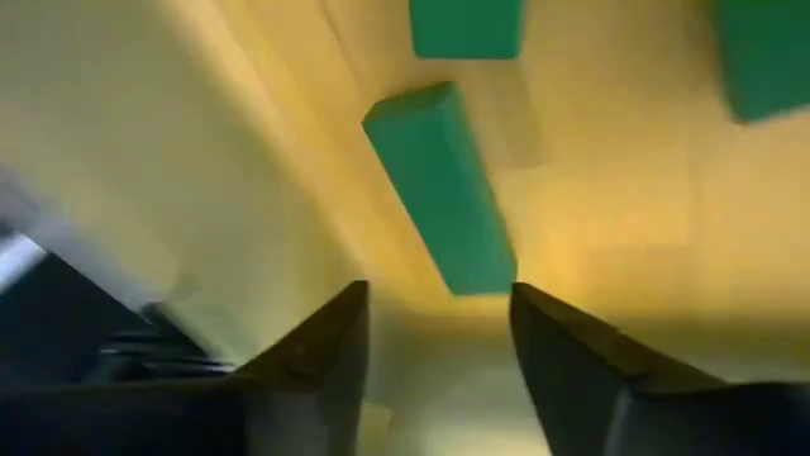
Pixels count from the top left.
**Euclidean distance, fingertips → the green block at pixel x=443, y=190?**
Close to 1.3 in.

